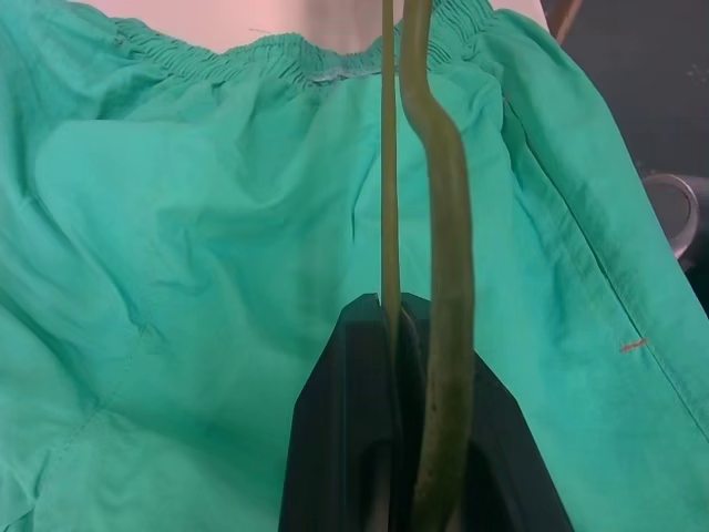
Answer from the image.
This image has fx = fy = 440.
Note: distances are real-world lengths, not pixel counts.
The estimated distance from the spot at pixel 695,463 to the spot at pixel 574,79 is 163 mm.
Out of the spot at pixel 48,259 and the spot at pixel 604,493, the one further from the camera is the spot at pixel 48,259.
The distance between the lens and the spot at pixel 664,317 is 154 mm.
